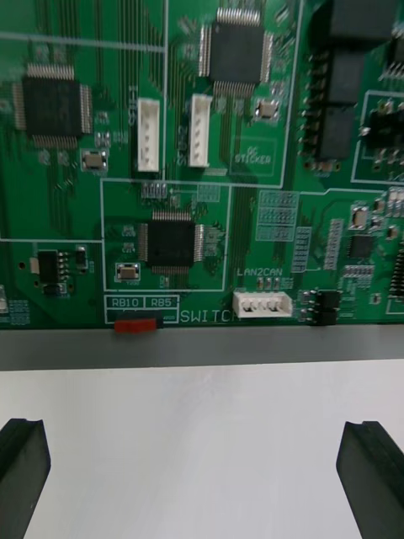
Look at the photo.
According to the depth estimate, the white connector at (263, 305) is 7.6 centimeters from the camera.
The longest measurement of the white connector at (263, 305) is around 1.4 centimeters.
